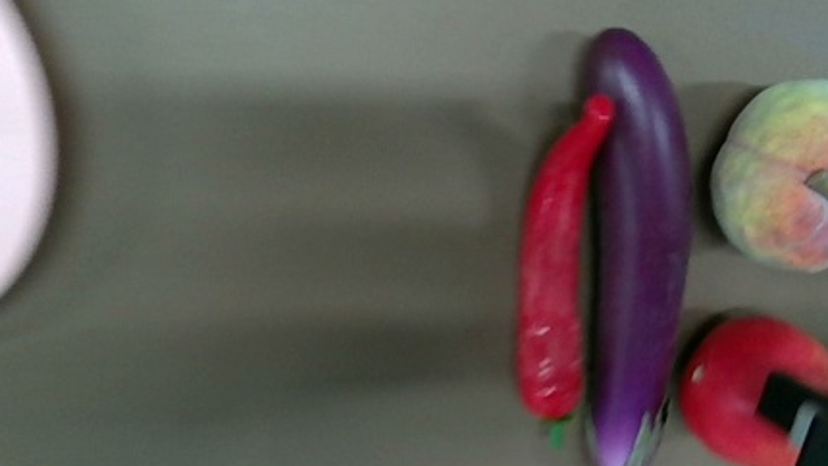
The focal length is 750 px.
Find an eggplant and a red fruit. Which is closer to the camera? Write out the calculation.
Eggplant: pixel (642, 174), depth: about 31.8 cm
Red fruit: pixel (728, 368), depth: about 36.2 cm
Comparison: 31.8 < 36.2
Closer: eggplant
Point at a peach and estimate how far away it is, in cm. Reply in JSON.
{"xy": [809, 166], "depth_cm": 29.5}
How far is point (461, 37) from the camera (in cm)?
30.9
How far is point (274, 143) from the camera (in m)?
0.31
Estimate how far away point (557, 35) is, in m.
0.32
